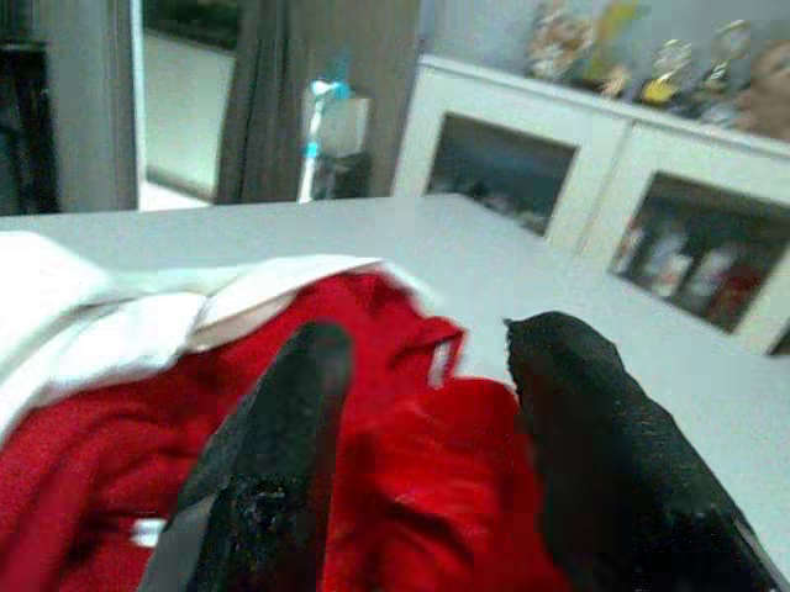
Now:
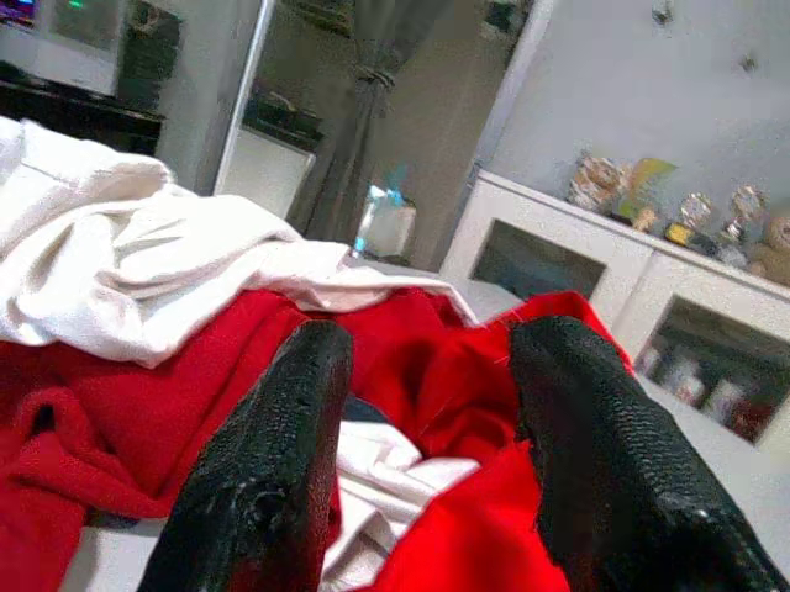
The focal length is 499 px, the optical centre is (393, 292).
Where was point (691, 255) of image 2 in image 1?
[672, 121]
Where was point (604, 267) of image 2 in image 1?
[574, 149]
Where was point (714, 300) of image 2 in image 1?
[699, 168]
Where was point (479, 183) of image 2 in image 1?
[423, 71]
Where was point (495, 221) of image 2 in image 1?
[446, 115]
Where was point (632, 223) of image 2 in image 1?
[603, 89]
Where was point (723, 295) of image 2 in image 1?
[709, 161]
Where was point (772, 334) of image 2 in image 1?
[762, 197]
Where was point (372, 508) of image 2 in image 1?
out of view
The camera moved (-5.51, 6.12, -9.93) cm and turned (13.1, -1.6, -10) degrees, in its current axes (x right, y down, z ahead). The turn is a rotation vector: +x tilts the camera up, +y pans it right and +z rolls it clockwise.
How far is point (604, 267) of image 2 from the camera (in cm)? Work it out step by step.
Match in image 1: (574, 149)
Lens distortion: small
Without the rotation = (574, 149) rotated by (-13.1, 1.6, 10) degrees = (596, 299)
Parallax in y = 299 - 267 = 32 px
Pixels from centre = 299 - 292 = 7 px
Depth = (focal length · move down - pixels from centre · move ahead) / parallax = (499 · 6.12 - 7 · (-9.93)) / 32 = (3053.88 - (-69.51)) / 32 = 3123.39 / 32 = 97.6 cm
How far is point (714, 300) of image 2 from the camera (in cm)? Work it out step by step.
Match in image 1: (699, 168)
Lens distortion: small
Without the rotation = (699, 168) rotated by (-13.1, 1.6, 10) degrees = (720, 339)
Parallax in y = 339 - 300 = 39 px
Pixels from centre = 339 - 292 = 47 px
Depth = (focal length · move down - pixels from centre · move ahead) / parallax = (499 · 6.12 - 47 · (-9.93)) / 39 = (3053.88 - (-466.71)) / 39 = 3520.59 / 39 = 90.3 cm
